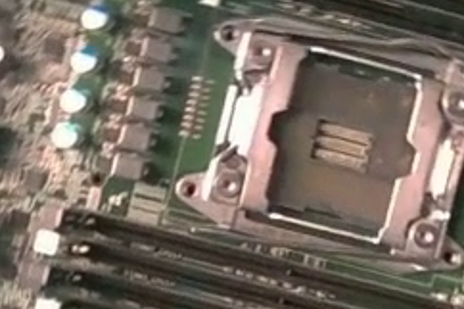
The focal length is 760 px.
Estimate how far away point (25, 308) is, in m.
0.269
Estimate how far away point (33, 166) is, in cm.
26.8
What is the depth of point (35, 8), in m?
0.266
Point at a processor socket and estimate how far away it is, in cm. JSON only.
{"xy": [346, 131], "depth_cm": 26.6}
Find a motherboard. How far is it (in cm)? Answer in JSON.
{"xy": [290, 152], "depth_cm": 26.5}
